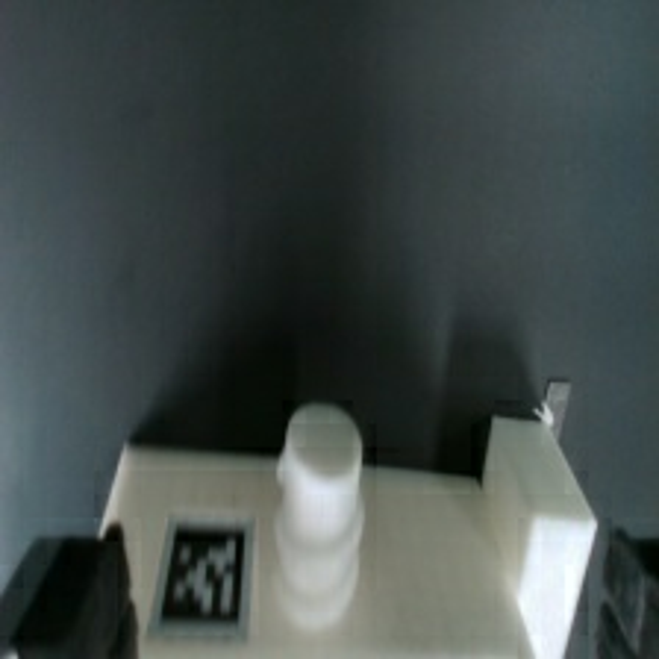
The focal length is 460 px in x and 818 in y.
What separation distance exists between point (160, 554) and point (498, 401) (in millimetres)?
111

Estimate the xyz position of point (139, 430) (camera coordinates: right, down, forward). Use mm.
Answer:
(-62, 19, 149)

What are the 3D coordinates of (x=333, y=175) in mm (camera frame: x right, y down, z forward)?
(0, -24, 134)

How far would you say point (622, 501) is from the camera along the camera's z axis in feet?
0.577

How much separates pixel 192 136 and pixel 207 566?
0.067 meters

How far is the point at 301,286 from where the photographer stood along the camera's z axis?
0.466 feet

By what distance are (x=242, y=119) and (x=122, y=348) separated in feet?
0.180

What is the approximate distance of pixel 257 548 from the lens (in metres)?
0.134

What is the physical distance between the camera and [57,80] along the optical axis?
0.122m

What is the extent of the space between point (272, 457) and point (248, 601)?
3.6cm

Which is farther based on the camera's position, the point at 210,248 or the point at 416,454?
the point at 416,454

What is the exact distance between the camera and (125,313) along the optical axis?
0.455 ft

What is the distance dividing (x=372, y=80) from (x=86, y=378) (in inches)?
3.90

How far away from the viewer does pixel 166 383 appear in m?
0.146

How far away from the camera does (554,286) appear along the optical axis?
0.493 ft

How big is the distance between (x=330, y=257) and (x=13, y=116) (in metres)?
0.088

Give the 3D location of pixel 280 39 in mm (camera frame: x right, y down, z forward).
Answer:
(-14, -43, 124)

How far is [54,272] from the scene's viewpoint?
0.134m

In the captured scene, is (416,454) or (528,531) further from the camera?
(416,454)

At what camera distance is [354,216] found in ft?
0.452
